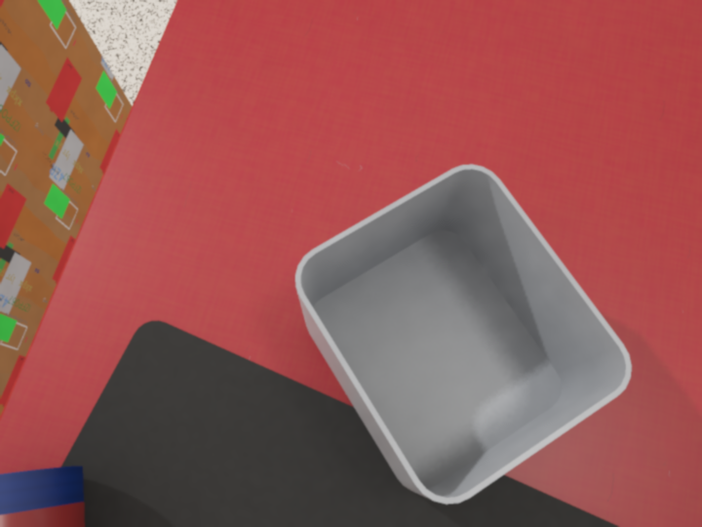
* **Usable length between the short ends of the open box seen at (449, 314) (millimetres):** 107
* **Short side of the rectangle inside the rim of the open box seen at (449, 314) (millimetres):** 93
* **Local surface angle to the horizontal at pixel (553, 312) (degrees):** 90
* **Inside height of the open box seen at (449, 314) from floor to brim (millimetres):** 74
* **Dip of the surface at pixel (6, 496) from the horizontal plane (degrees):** 27
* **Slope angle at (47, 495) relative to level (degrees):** 56
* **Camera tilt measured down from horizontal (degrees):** 73
